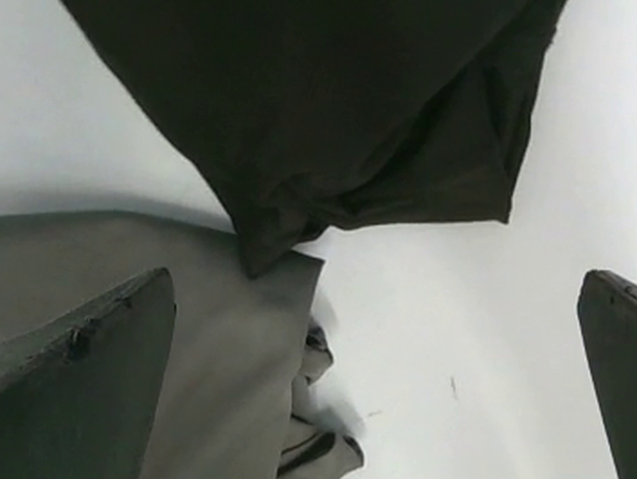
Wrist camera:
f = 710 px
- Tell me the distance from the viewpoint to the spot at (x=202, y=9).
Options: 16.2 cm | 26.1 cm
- 26.1 cm
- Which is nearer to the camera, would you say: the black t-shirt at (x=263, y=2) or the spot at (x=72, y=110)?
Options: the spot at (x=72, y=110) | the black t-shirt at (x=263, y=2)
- the black t-shirt at (x=263, y=2)
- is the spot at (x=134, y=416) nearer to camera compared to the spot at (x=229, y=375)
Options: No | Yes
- Yes
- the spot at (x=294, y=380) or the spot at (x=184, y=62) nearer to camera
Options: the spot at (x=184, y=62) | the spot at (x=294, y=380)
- the spot at (x=184, y=62)
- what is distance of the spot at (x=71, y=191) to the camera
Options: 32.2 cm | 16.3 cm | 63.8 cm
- 32.2 cm
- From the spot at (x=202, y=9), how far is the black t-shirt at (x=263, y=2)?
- 2.3 cm
